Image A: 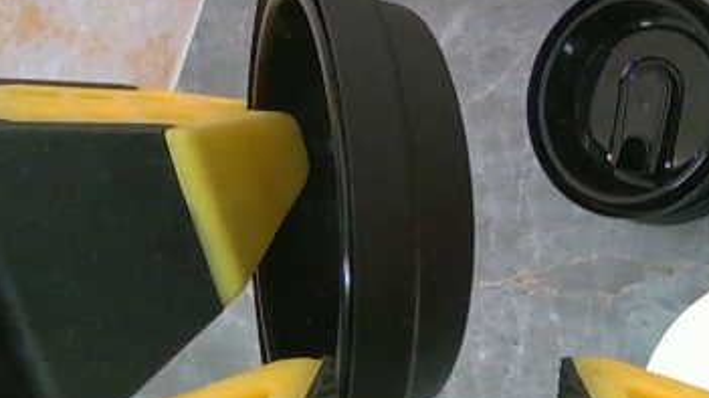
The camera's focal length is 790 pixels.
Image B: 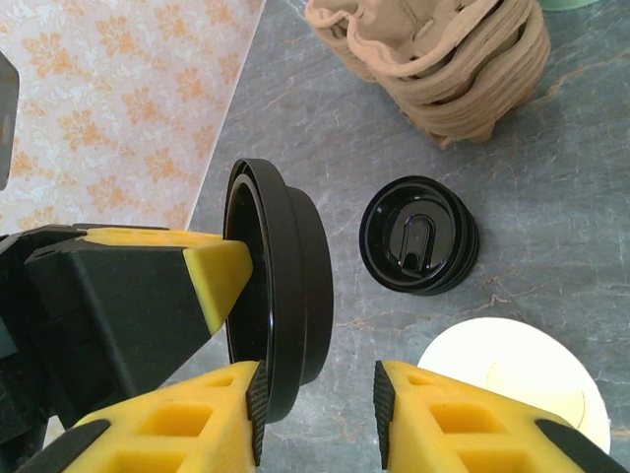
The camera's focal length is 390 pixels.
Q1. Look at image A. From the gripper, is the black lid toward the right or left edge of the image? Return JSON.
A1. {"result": "right"}

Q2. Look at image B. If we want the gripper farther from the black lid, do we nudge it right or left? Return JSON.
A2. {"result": "left"}

